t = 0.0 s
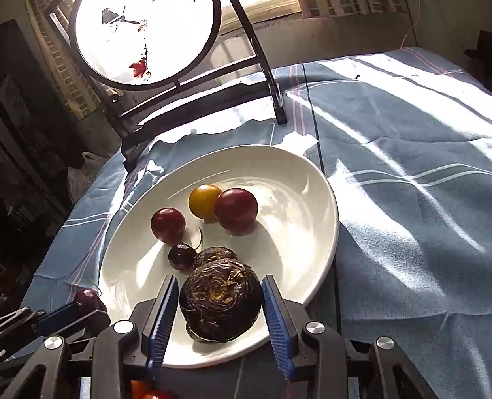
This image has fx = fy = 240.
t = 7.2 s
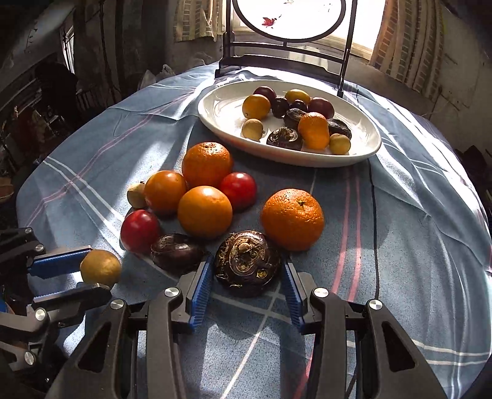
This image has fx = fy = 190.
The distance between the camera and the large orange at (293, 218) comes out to 11cm.
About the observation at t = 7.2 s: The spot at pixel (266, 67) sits 44cm from the camera.
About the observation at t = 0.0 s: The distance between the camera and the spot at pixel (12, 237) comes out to 200cm.
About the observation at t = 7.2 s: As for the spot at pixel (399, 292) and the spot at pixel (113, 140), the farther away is the spot at pixel (113, 140).
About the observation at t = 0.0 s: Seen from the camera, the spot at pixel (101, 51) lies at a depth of 36cm.
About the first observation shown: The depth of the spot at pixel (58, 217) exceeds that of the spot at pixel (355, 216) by 162cm.
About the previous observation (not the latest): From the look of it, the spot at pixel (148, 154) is 50cm from the camera.
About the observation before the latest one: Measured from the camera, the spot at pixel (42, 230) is 203cm away.
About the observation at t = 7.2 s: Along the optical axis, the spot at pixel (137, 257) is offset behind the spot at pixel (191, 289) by 4cm.
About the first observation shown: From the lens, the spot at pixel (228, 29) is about 89cm away.
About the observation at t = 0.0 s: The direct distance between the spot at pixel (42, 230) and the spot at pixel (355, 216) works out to 302cm.
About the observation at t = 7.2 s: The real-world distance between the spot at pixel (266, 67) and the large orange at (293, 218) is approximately 53cm.
